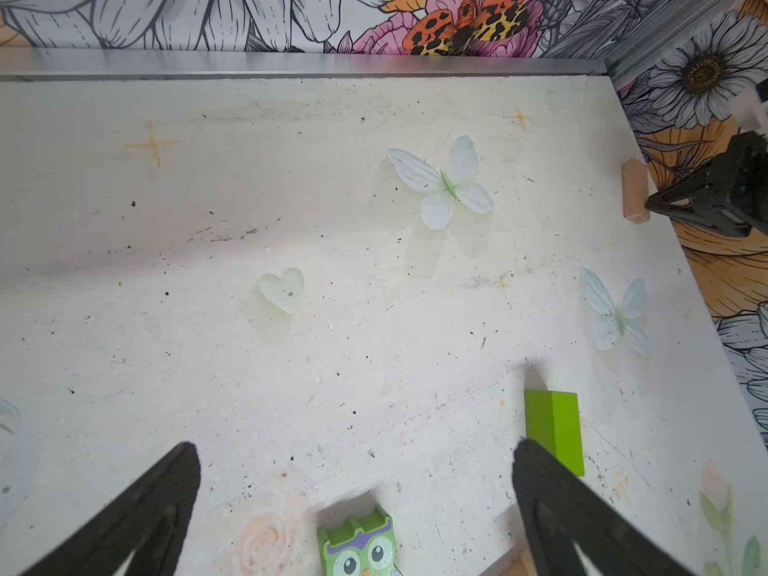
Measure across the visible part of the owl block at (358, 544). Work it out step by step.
Physical size ≈ 4.9 cm
Endpoints: (320, 551), (395, 539)
Apparent size = √((395 - 320)² + (551 - 539)²) = 76 px
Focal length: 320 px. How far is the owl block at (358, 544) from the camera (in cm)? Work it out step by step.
Depth = focal length × physical size / apparent size = 320 × 4.9 / 76 = 20.6 cm
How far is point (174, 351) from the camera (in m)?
0.213
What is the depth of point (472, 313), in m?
0.296
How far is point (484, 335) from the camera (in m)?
0.294
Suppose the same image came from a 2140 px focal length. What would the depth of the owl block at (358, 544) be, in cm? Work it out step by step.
Depth = focal length × physical size / apparent size = 2140 × 4.9 / 76 = 138.0 cm
